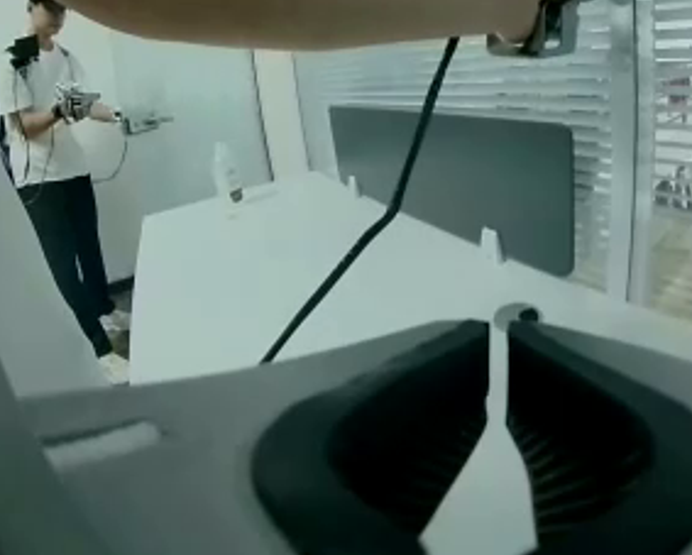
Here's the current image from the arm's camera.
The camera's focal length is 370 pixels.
From where the picture was taken, the point at column 299, row 99 is about 1311mm away.
From where the picture was taken, the point at column 169, row 294 is about 756mm away.
From where the picture was taken, the point at column 412, row 55 is about 635mm away.
